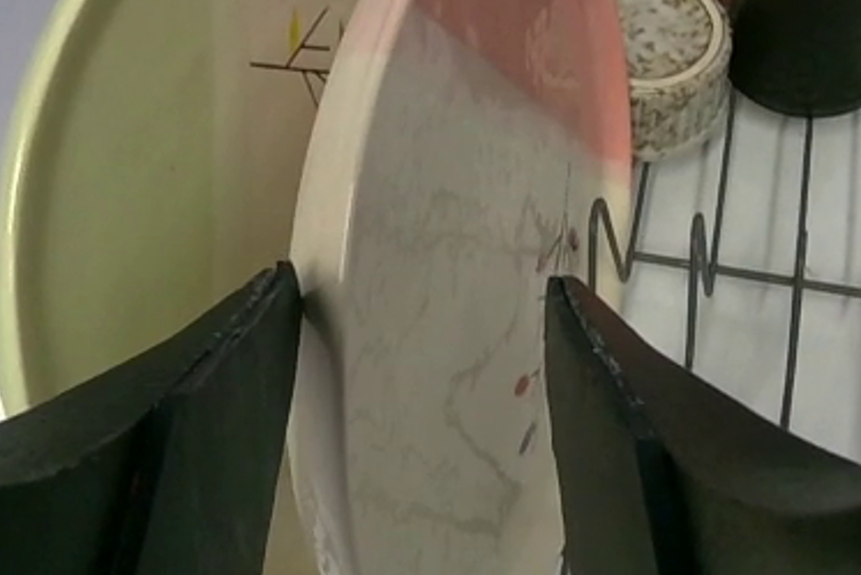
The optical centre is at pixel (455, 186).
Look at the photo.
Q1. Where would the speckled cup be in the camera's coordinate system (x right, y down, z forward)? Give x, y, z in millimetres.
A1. (84, -57, 342)

